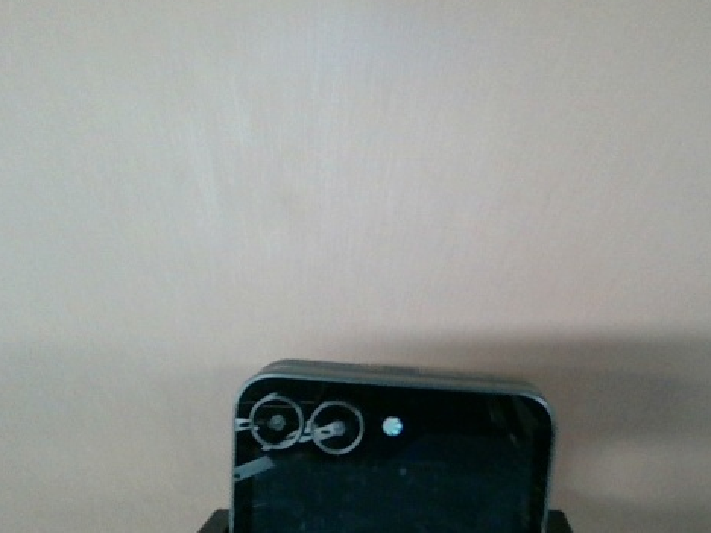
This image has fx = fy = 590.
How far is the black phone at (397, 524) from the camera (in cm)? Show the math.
Actual span ≈ 6.9 cm
Opposite edges: (233, 519), (543, 529)
Span in the image = √((543 - 233)² + (529 - 519)²) = 310 px
Distance from the camera = focal length · actual span / span in the image = 590 · 6.9 / 310 = 13.1 cm
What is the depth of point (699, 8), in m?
0.162
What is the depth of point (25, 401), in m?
0.184
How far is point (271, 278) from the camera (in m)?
0.176
